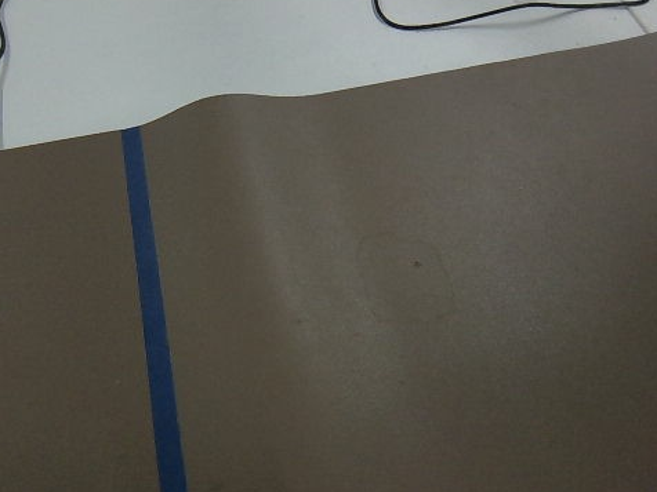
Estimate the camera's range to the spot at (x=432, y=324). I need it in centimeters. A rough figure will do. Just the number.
28
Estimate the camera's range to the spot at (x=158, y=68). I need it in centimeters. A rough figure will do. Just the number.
52
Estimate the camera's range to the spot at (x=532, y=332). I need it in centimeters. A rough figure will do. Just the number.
28
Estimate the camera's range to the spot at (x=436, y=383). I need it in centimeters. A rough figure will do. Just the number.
26
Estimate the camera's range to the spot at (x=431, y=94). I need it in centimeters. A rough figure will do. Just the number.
36
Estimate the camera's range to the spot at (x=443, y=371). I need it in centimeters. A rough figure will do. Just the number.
27
